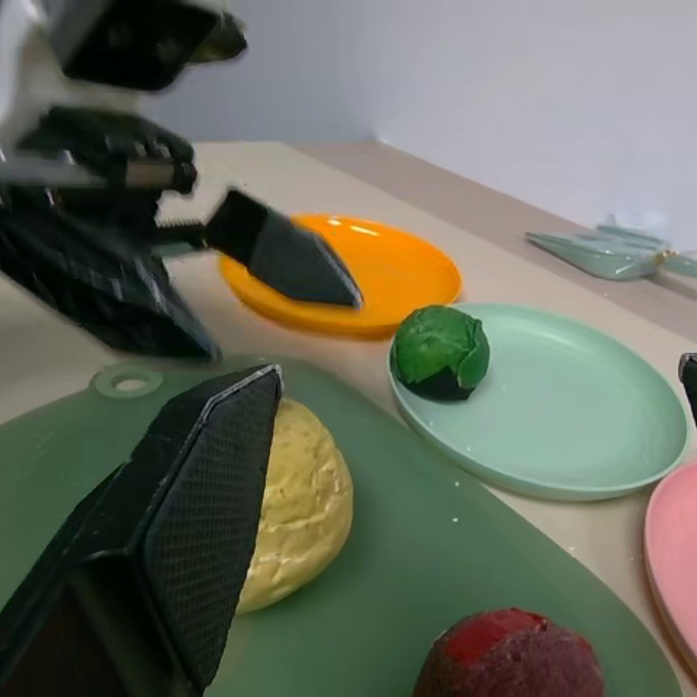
From the orange plate at (x=402, y=275) to the bumpy green ball at (x=440, y=355): what is the 3D move in camera-relative left/right, up/down and forward/back? Roughly is fine. -> 1 inch right, 3 inches down and 7 inches back
Is the 3 inches finger gap too small to fit the bumpy green ball? -> no
